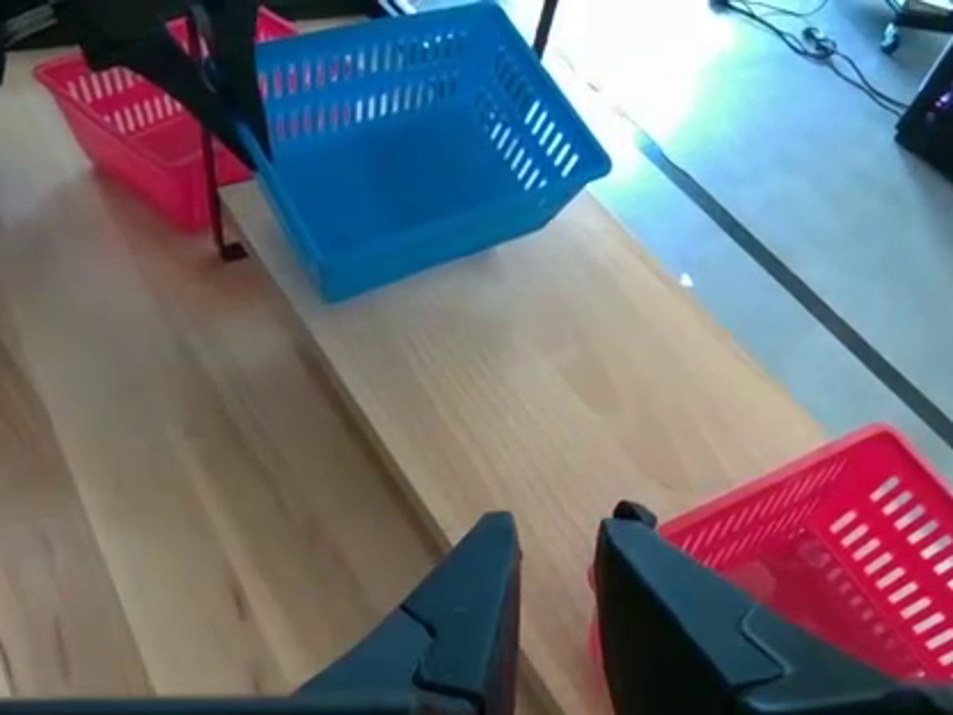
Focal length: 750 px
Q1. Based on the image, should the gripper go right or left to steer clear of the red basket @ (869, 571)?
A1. left

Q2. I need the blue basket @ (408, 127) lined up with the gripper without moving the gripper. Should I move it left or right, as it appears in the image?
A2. right

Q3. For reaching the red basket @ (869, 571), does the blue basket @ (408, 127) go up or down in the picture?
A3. down

